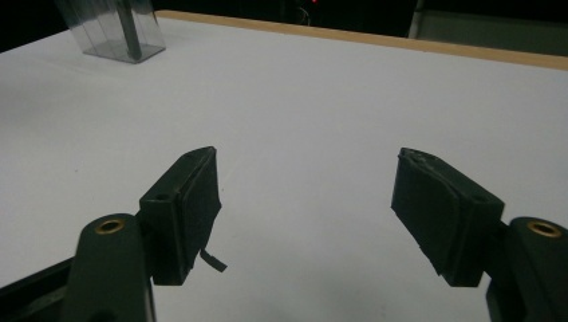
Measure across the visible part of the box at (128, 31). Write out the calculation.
Real size ≈ 13.3 cm
Opposite edges: (71, 31), (160, 31)
Size in the image = 160 − 71 = 89 px
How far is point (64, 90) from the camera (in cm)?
34.9
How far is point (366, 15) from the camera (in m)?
1.55
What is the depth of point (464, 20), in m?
1.36
